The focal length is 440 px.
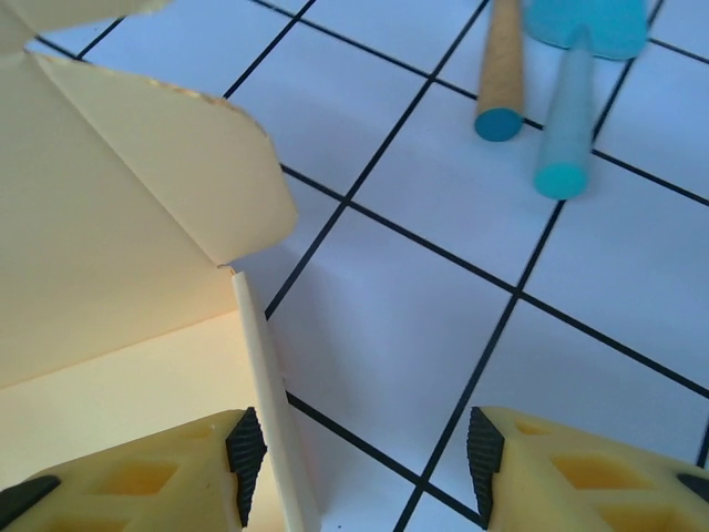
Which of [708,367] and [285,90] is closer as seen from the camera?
[708,367]

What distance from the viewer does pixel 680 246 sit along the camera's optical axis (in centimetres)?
22.5

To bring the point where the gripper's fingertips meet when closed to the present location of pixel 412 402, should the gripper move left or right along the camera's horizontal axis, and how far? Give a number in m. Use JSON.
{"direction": "right", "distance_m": 0.024}

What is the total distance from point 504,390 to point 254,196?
142 millimetres

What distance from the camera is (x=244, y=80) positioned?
26.7 centimetres

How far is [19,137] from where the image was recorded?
0.314ft

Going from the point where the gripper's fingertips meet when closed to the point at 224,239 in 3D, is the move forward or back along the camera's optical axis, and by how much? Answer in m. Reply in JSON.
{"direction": "forward", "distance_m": 0.058}

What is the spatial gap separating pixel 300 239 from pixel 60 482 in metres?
0.172

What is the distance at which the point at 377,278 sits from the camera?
22.0cm

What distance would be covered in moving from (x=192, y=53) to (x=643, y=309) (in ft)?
0.971

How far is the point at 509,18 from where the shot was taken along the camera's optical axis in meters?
0.258

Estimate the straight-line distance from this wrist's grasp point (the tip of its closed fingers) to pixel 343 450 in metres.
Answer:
0.108

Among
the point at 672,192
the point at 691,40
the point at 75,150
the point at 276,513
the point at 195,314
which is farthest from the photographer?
the point at 691,40

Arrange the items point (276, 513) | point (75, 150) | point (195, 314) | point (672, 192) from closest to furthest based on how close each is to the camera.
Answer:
point (75, 150) < point (276, 513) < point (195, 314) < point (672, 192)

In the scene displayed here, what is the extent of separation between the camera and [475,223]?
0.756 feet

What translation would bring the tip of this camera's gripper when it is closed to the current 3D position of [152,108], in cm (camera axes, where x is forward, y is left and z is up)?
(0.6, 4.8, 7.1)

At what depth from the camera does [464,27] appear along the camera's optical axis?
28.0 cm

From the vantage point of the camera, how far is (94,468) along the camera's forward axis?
0.217ft

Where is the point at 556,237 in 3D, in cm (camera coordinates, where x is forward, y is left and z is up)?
(22.7, -10.5, 1.7)

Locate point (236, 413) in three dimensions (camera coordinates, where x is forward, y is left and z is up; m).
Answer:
(0.085, 0.023, -0.028)

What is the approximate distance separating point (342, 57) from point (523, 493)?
0.268 meters

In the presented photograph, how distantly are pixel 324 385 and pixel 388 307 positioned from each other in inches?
1.89

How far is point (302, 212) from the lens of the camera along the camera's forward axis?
23.3 cm

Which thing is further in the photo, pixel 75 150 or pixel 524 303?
pixel 524 303

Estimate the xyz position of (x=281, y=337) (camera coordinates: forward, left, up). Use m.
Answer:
(0.209, 0.035, -0.032)

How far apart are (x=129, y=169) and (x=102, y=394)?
13.1 centimetres
